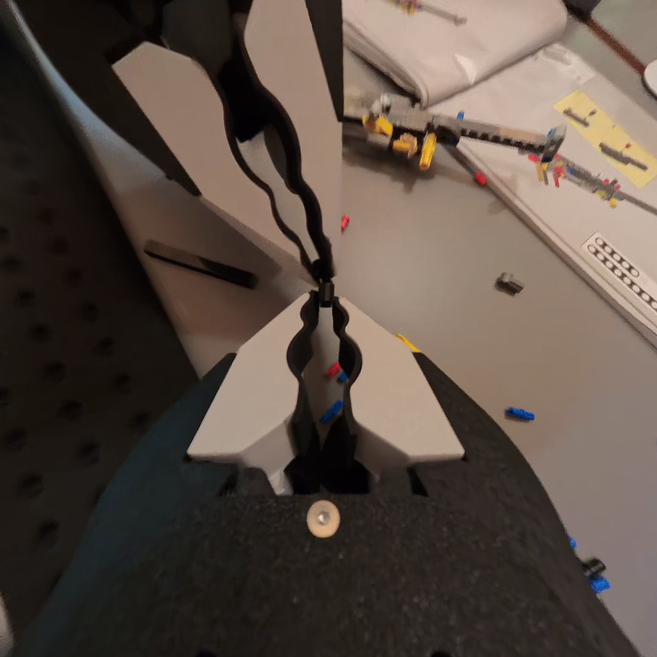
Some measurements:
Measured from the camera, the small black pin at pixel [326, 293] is thirteen centimetres away.
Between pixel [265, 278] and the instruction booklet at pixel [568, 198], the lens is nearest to pixel [265, 278].
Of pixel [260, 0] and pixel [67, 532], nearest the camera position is pixel [260, 0].
